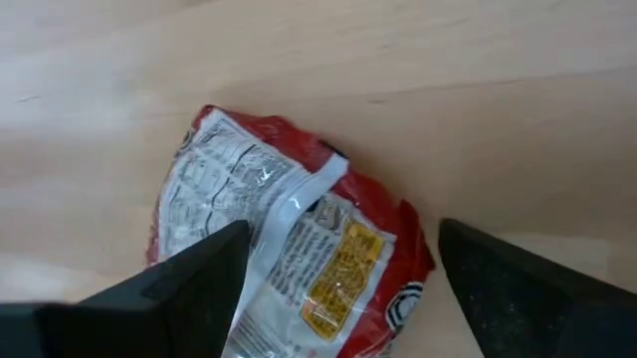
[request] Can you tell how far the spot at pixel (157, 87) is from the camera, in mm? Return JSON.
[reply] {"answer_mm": 161}
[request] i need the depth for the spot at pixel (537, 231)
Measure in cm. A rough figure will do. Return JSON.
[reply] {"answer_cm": 10}
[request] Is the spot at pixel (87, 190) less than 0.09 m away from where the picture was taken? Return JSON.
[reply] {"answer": false}
